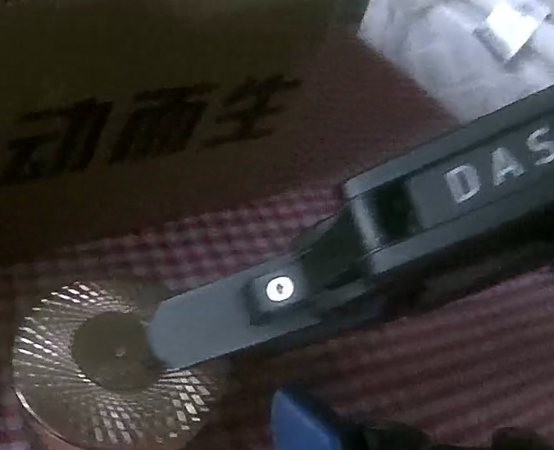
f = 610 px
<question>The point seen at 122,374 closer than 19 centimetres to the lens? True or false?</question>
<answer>True.</answer>
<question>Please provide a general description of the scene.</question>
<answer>A dark grey gripper finger bearing light lettering reaches over a red and white checked surface towards a round, shiny object with a ridged radial pattern. A brown box printed with large dark Chinese characters stands behind it, and crumpled whitish material lies at the upper right. Part of a blue object is visible near the bottom edge.</answer>
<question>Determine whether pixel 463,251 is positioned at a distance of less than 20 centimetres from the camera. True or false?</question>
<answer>True.</answer>
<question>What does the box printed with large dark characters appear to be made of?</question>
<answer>Brown cardboard</answer>
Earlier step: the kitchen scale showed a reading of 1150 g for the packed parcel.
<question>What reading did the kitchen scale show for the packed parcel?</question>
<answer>The kitchen scale showed a reading of 1150 g.</answer>
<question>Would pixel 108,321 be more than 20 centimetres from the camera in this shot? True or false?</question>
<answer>False.</answer>
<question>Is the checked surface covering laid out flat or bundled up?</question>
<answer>The checked covering is laid out flat.</answer>
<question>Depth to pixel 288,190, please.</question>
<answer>About 28.3 centimetres.</answer>
